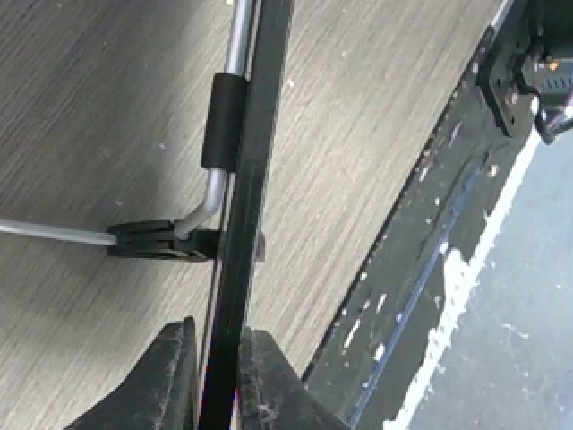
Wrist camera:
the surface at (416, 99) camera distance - 515 mm
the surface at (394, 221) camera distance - 510 mm
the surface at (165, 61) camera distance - 345 mm
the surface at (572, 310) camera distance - 786 mm
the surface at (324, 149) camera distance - 445 mm
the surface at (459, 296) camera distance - 591 mm
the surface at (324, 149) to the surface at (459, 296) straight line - 206 mm
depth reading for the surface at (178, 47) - 349 mm
